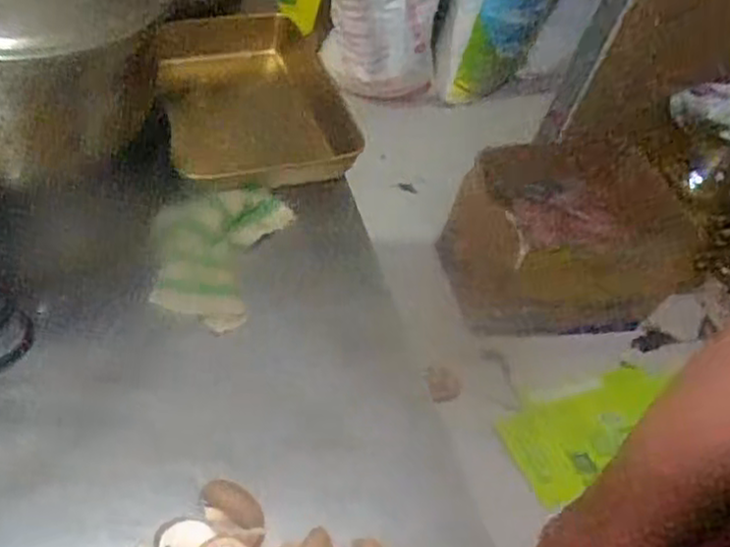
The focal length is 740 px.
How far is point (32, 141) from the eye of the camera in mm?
644

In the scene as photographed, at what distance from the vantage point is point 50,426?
0.660 m

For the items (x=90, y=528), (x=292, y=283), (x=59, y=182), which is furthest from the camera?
(x=292, y=283)

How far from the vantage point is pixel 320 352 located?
79.6 cm

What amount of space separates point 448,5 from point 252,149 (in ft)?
5.149

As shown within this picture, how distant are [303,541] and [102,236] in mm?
370

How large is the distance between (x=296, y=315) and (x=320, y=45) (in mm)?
1553

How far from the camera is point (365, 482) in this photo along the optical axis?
0.702 m

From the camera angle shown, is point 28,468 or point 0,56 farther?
point 28,468

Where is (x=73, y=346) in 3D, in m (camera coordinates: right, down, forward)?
(-0.292, 0.074, 0.708)

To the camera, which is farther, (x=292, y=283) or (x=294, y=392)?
(x=292, y=283)

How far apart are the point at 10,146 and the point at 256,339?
319 mm

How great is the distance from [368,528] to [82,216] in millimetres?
414

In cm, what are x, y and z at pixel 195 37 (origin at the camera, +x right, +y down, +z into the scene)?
(-25.1, -35.1, 106.3)

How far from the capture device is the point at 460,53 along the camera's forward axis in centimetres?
245.6

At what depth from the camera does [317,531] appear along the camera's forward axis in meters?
0.647

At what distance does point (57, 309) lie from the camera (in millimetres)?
727

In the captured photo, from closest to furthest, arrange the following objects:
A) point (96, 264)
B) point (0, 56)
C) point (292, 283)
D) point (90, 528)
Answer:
point (0, 56), point (90, 528), point (96, 264), point (292, 283)

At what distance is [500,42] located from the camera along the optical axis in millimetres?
2488

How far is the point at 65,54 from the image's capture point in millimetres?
557

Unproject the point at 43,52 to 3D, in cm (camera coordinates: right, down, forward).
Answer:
(-25.5, -17.8, 55.2)

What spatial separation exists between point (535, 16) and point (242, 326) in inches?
80.39

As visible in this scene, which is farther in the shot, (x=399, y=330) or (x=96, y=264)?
(x=399, y=330)
